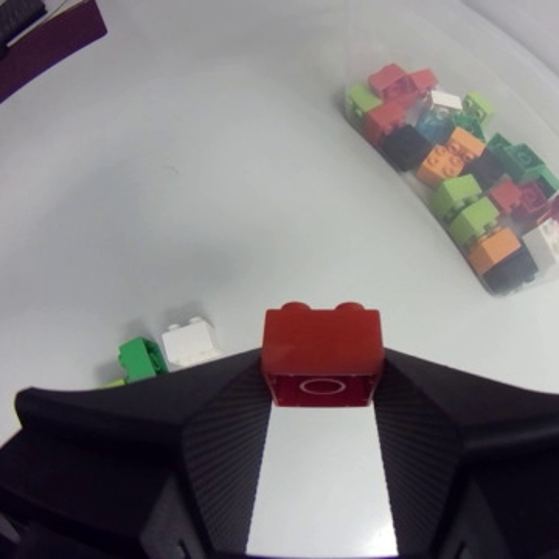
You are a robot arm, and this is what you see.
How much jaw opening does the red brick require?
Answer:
3.2 centimetres
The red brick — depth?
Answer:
8.9 centimetres
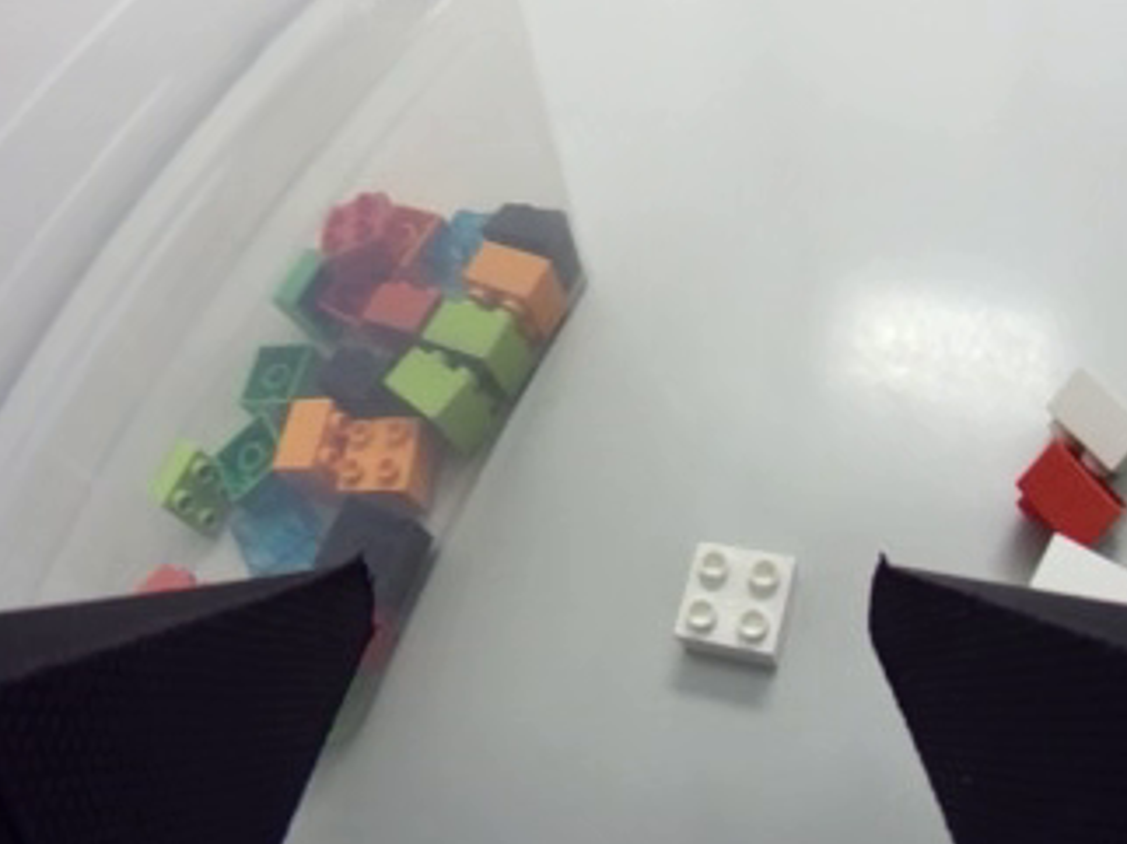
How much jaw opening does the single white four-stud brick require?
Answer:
3.1 centimetres
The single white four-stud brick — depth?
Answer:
23.3 centimetres
